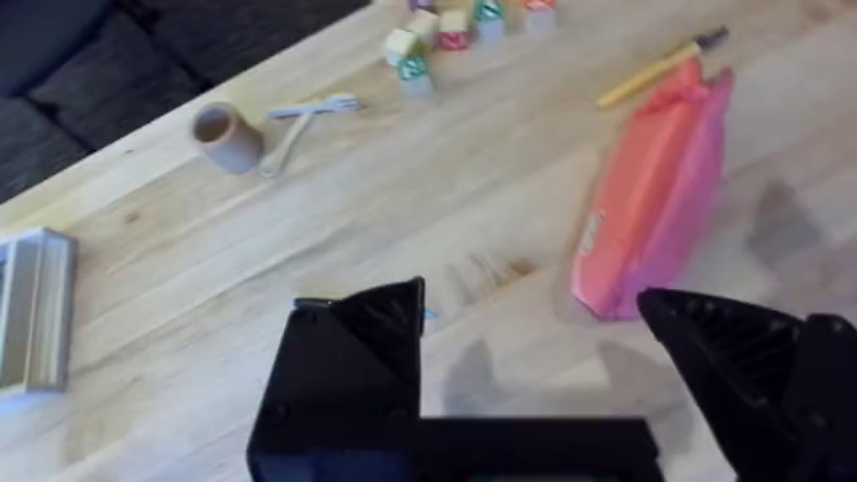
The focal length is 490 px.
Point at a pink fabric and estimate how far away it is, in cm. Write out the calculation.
Location: (652, 200)
Edges: (601, 318), (706, 83)
Span in the image = √((706 - 601)² + (318 - 83)²) = 257 px
True span ≈ 19.5 cm
Depth = focal length · true span / span in the image = 490 · 19.5 / 257 = 37.2 cm
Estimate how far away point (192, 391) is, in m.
0.482
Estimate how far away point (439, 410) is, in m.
0.425
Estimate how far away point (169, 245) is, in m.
0.535
